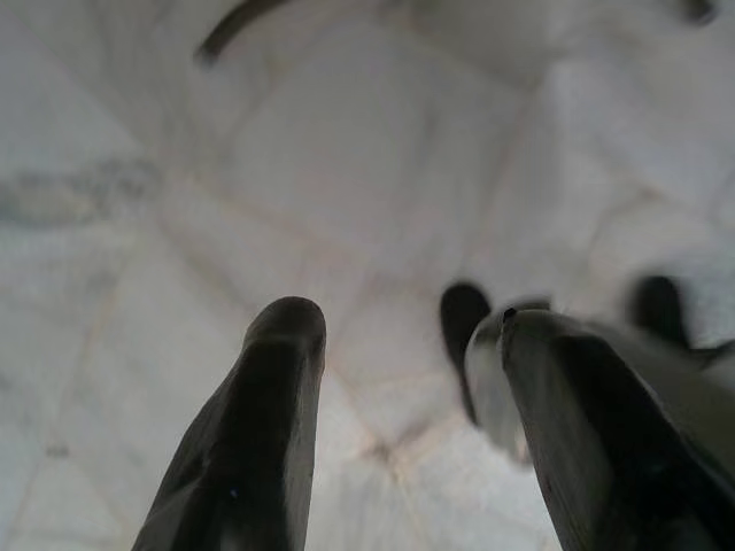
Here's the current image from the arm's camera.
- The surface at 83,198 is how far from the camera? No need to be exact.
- The camera is 68 centimeters from the surface at 83,198.
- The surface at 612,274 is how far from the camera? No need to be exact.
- The camera is 63 centimeters from the surface at 612,274.
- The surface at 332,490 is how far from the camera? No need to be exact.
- The camera is 66 centimeters from the surface at 332,490.
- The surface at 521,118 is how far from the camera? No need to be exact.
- The camera is 63 centimeters from the surface at 521,118.
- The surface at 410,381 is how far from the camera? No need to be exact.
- The camera is 65 centimeters from the surface at 410,381.
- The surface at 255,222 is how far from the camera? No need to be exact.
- The camera is 65 centimeters from the surface at 255,222.
